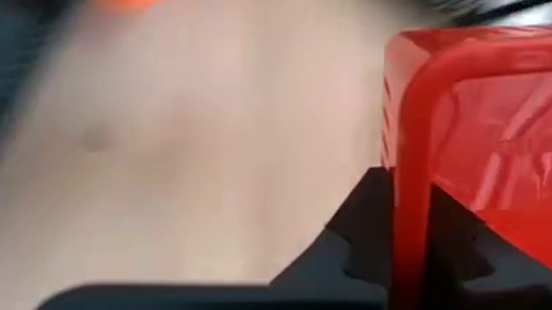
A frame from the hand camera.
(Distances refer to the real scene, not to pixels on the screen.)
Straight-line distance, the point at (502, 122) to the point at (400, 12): 27 centimeters.
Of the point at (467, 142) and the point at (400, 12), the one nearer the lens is the point at (467, 142).
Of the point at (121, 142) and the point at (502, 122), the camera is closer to the point at (502, 122).
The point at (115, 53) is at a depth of 27 centimeters.
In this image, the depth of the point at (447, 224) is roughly 8 centimeters.
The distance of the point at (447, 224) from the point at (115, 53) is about 24 centimeters.
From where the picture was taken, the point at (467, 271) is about 6 centimeters away.
